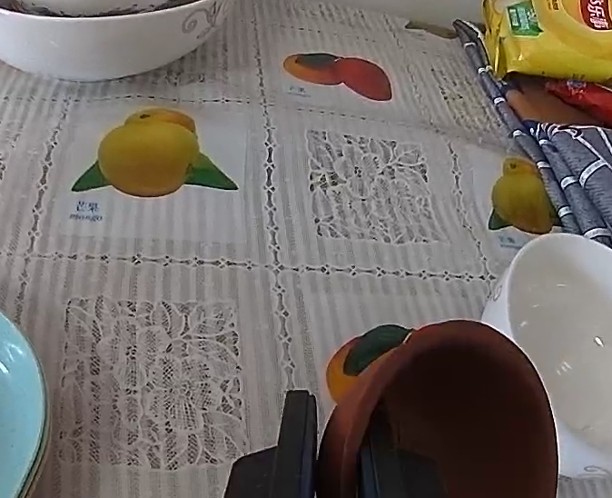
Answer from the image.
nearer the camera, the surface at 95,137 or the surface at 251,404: surface at 251,404
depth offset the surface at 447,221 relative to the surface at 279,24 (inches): -3.8
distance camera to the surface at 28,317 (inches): 9.0
